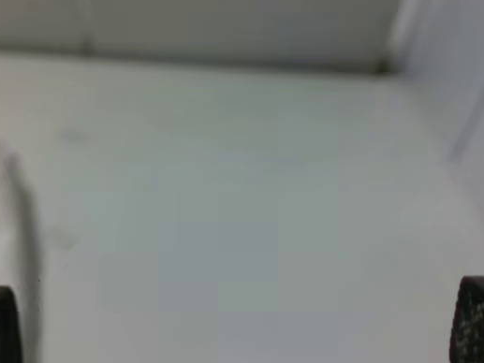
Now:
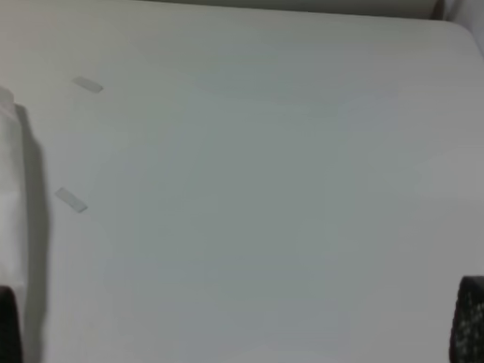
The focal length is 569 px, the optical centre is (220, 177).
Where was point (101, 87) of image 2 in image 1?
[83, 138]
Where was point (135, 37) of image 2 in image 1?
[112, 93]
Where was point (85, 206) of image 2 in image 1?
[71, 243]
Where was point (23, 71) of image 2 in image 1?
[13, 125]
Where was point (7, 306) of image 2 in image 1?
on the gripper
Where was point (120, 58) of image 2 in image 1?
[99, 112]
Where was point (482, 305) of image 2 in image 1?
on the gripper
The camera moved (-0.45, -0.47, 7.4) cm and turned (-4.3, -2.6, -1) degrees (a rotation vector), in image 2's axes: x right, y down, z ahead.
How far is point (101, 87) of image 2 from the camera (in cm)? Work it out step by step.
In image 1: (83, 138)
Lens distortion: small
With the camera's turn undone = (83, 138) rotated by (4.3, 2.6, 1) degrees = (110, 93)
Parallax in x = 110 - 101 = 9 px, too small to triangulate
Depth by eye ~ 56.9 cm
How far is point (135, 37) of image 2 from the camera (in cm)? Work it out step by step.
In image 1: (112, 93)
Lens distortion: small
With the camera's turn undone = (112, 93) rotated by (4.3, 2.6, 1) degrees = (139, 48)
Parallax in y = 48 - 37 = 11 px
Pixels from centre = 48 - 177 = -129 px
Depth = (focal length * move down - pixels from centre * move ahead) / parallax = (569 * (-0.47) - (-129) * 7.4) / 11 = (-267.43 - (-954.6)) / 11 = 687.17 / 11 = 62.5 cm
